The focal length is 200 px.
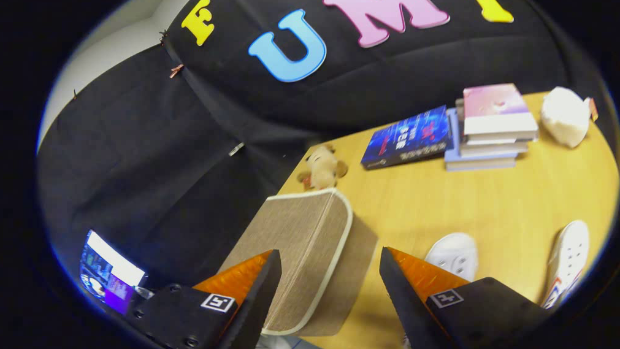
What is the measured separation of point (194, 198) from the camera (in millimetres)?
959

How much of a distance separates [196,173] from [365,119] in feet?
3.04

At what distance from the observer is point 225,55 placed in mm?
803

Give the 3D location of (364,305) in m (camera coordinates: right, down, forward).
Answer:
(0.086, 0.263, 0.269)

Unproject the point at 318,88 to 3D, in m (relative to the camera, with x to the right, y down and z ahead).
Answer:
(0.028, -0.418, 0.779)

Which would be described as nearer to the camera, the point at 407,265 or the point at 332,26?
the point at 407,265

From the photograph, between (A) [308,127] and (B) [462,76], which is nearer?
(B) [462,76]

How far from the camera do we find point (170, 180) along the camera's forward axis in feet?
2.91

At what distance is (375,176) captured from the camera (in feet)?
1.80

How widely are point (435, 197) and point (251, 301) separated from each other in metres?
0.41

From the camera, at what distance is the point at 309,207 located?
30.7 centimetres

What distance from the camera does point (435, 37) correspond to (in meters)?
0.41

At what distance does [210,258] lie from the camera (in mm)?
917

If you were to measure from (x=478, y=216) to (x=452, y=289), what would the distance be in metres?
0.30

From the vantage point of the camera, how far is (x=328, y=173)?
0.63m

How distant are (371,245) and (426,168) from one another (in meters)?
0.26

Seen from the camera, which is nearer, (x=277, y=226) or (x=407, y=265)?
(x=407, y=265)

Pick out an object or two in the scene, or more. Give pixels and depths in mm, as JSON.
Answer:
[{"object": "counter", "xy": [487, 208], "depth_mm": 254}, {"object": "dark blue book", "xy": [406, 137], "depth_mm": 497}]
